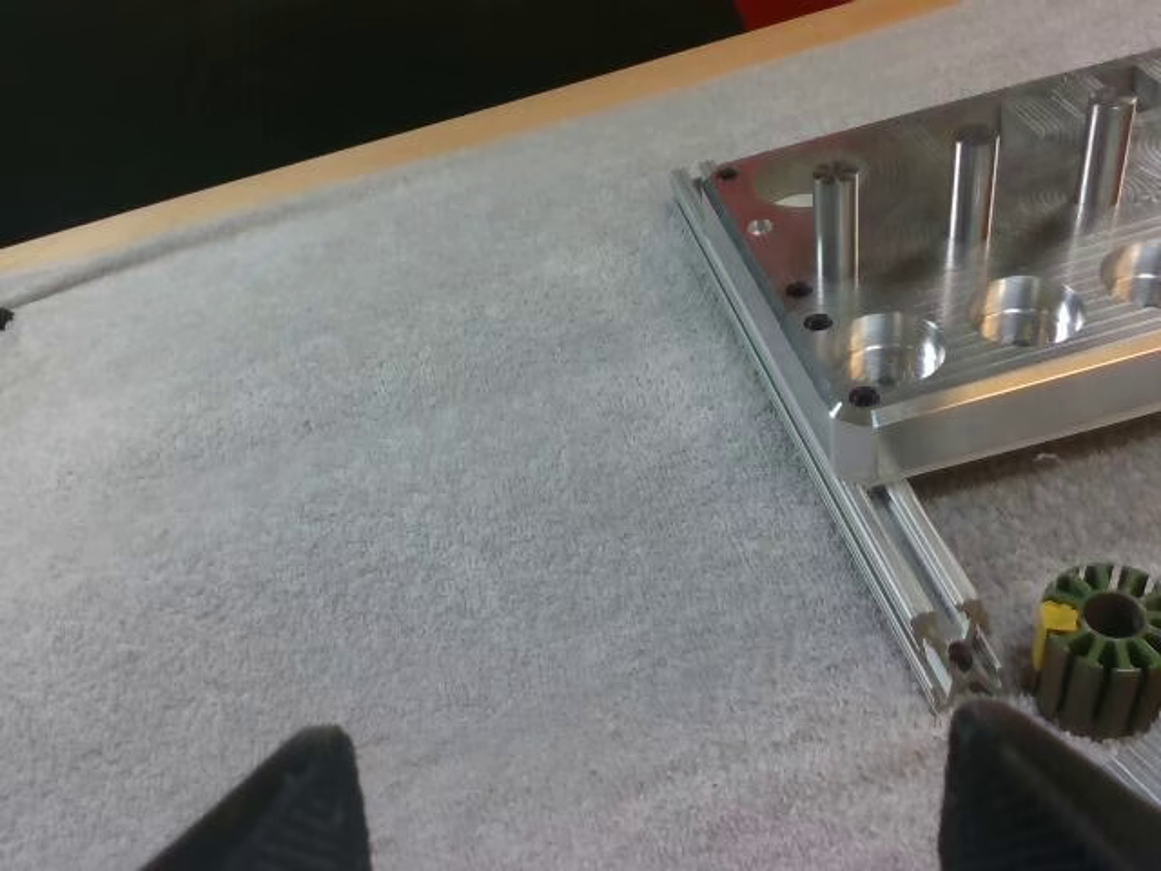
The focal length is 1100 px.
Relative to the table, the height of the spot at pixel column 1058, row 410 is 3 centimetres.
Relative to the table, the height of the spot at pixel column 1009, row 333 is 5 centimetres.
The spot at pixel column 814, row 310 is 6 centimetres above the table.
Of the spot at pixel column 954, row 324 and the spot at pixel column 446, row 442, the spot at pixel column 954, row 324 is higher.
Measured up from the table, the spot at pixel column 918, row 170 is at 6 centimetres.
